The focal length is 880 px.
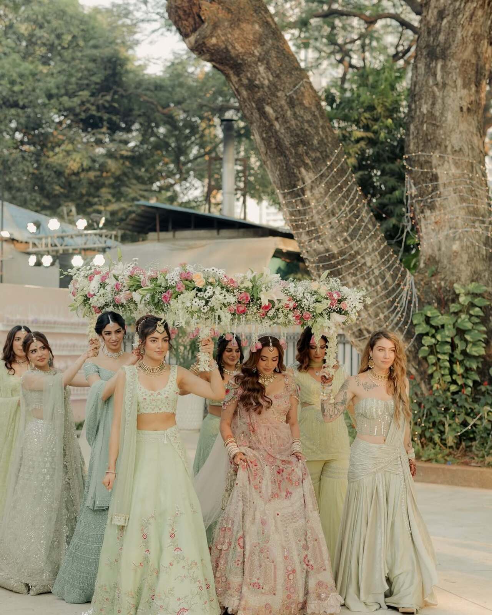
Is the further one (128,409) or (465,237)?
(465,237)

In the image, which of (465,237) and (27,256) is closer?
(465,237)

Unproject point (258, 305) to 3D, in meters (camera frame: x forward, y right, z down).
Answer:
(5.07, 0.07, -0.01)

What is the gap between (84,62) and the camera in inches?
968

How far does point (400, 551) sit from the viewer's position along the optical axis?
505cm

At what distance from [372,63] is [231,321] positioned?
16.8 m

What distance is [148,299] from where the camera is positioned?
5.04 m

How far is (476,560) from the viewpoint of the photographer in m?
6.23

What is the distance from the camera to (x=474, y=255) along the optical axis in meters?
9.56

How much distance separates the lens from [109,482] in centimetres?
467

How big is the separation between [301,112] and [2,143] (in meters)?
16.2

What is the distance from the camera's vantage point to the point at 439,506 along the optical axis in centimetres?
819

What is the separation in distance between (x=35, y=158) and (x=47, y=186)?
3.08ft

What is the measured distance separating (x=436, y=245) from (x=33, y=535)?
5.79 metres

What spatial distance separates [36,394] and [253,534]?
6.27ft

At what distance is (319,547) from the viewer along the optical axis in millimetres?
4906

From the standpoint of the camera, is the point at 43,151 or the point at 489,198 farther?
the point at 43,151

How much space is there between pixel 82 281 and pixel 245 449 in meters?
1.48

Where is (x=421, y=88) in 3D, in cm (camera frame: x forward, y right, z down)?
(977, 195, -243)

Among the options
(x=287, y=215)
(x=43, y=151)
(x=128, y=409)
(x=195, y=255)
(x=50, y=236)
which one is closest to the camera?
(x=128, y=409)

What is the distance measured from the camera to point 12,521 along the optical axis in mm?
5672

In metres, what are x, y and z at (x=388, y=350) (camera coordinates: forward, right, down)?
(5.21, 0.85, 0.25)

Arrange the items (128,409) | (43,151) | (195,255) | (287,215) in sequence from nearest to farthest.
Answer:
(128,409), (287,215), (195,255), (43,151)
